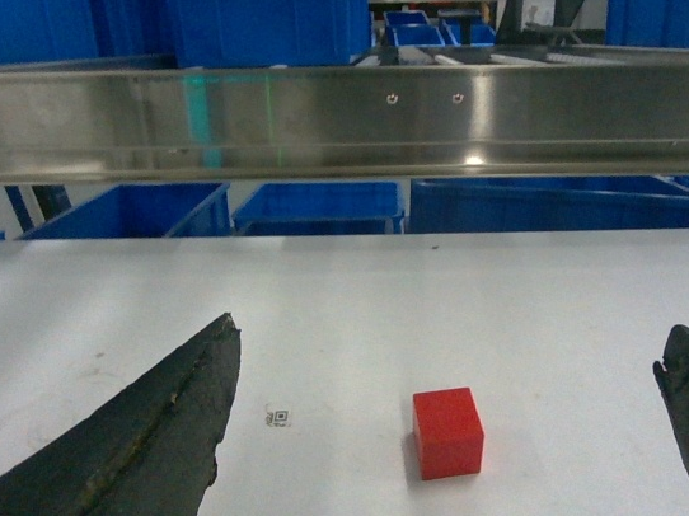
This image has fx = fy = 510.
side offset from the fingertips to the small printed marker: Left by 94 millimeters
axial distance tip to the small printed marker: 150 millimeters
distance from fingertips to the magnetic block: 204 millimeters
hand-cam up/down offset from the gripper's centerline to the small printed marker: Down by 210 millimeters
